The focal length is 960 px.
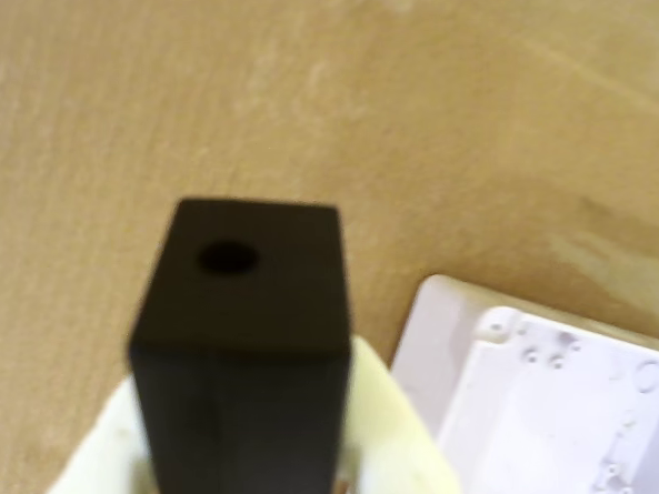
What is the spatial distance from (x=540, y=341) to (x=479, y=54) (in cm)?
9.2

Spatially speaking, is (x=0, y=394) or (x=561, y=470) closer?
(x=0, y=394)

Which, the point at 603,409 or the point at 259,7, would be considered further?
the point at 603,409

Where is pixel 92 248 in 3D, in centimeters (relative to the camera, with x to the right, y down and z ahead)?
(-6.0, 0.0, 24.3)

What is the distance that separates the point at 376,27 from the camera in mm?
250

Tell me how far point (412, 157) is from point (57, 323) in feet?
0.345

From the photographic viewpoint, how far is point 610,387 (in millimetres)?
310

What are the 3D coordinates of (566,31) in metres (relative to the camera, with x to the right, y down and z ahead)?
(0.067, -0.061, 0.270)

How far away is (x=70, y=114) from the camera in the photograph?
0.759 feet

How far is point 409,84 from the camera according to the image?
258mm

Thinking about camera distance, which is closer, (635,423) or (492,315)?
(492,315)

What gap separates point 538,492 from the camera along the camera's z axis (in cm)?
31.5

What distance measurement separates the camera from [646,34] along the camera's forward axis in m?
0.280

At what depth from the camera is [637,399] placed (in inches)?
12.45

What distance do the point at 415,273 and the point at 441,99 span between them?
5.1 cm

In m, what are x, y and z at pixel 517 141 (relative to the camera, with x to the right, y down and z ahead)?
(0.054, -0.031, 0.275)

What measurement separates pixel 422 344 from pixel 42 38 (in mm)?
128

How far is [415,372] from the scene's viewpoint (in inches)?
10.57

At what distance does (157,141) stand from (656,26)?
0.492 ft

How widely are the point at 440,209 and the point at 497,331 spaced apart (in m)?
0.045

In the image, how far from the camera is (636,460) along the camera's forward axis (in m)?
0.325
